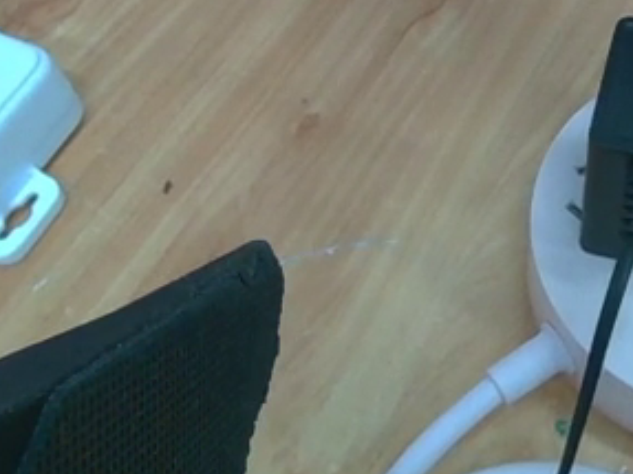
How far is the point at column 230, row 272 from where the picture was taken (meters)? Leave out the unit. 0.138
For this image, is the point at column 201, row 245 less than 0.13 m away from the camera? no
Less than 0.3 m from the camera: is that where the point at column 598, row 181 is? yes
How far do you reckon the point at column 428, row 252 is from the point at column 481, row 5 (meters)? Leave out the unit. 0.090
Quick one: depth of the point at column 521, row 261 (meters)? Leave out the unit. 0.257
Estimate the distance that separates the point at column 201, row 245 and the point at column 521, row 261. Report lengths in meters. Leave out the unit. 0.087
Out of the point at column 428, row 252 and the point at column 115, row 89, which one is the farther away? point at column 115, row 89
